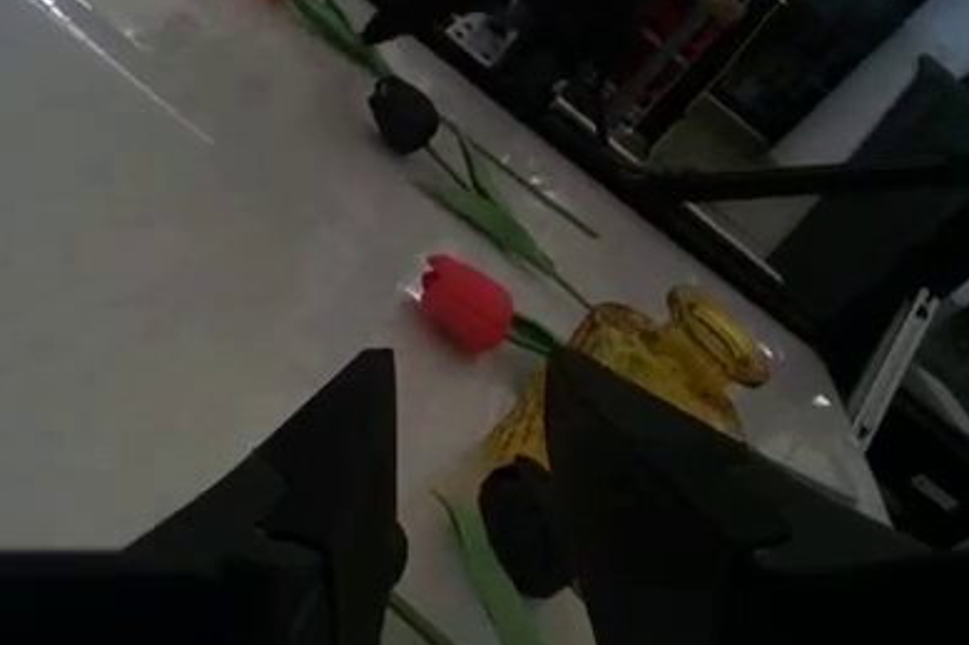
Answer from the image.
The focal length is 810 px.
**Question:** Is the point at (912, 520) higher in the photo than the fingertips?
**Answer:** No.

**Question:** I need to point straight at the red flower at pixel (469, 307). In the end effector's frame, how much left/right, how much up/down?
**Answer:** Right by 21 mm; down by 94 mm.

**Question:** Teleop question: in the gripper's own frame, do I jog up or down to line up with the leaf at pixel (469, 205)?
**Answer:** Down.

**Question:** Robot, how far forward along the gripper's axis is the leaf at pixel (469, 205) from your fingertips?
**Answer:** Around 377 mm.

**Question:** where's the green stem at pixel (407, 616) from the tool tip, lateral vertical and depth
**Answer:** Left by 8 mm; down by 133 mm; forward by 95 mm.

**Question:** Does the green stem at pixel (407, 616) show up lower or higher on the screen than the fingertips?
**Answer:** Lower.

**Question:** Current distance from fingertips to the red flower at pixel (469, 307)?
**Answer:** Around 257 mm.

